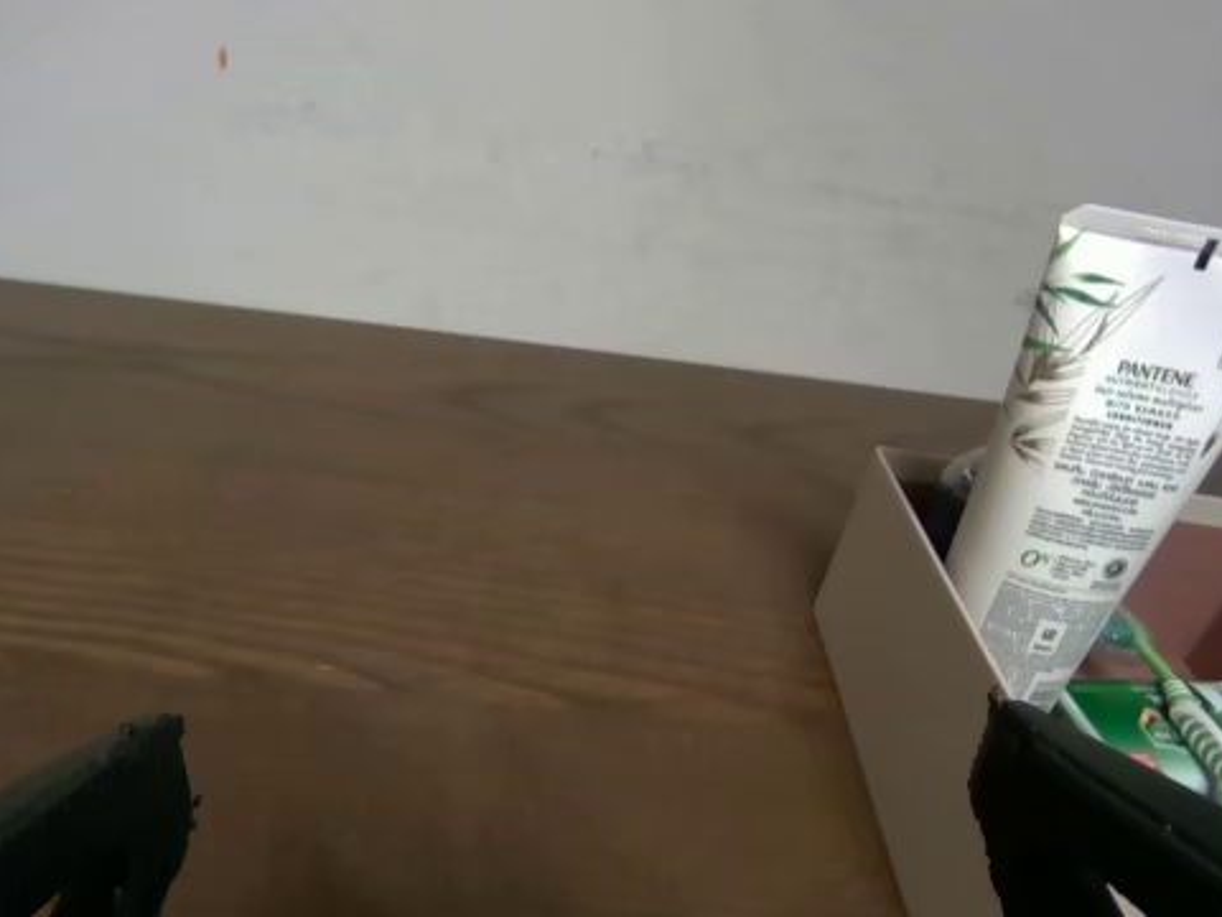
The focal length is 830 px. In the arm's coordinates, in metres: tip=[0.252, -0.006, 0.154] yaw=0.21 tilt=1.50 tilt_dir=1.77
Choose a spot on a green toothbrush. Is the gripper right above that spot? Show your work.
Green toothbrush: pixel (1213, 750)
Where the gripper would land: below the image
Gap right in the image ~ 0.261 m
Gap up in the image ~ 0.142 m
Image right, in the arm's axes = (cos(yaw), sin(yaw)) = (cos(0.21), sin(0.21)) = (0.978, 0.208)
Image up, in the arm's axes = (-sin(yaw), cos(yaw)) = (-0.208, 0.978)
Move = gap right * image right + gap up * image up = 0.261 * (0.978, 0.208) + 0.142 * (-0.208, 0.978) = (0.226, 0.193) m
Target = tip + move = (0.252, -0.006) + (0.226, 0.193) = (0.478, 0.187) m
Length of the move = sqrt(0.226**2 + 0.193**2) = 0.297 m
Lined up (within 0.02 m)? 0.297 >= 0.02, so no
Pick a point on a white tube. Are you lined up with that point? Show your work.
White tube: pixel (1179, 304)
Where the gripper would land: below the image
Gap right in the image ~ 0.167 m
Gap up in the image ~ 0.154 m
Image right, in the arm's axes = (cos(yaw), sin(yaw)) = (cos(0.21), sin(0.21)) = (0.978, 0.208)
Image up, in the arm's axes = (-sin(yaw), cos(yaw)) = (-0.208, 0.978)
Move = gap right * image right + gap up * image up = 0.167 * (0.978, 0.208) + 0.154 * (-0.208, 0.978) = (0.131, 0.185) m
Target = tip + move = (0.252, -0.006) + (0.131, 0.185) = (0.383, 0.179) m
Length of the move = sqrt(0.131**2 + 0.185**2) = 0.227 m
Lined up (within 0.02 m)? 0.227 >= 0.02, so no
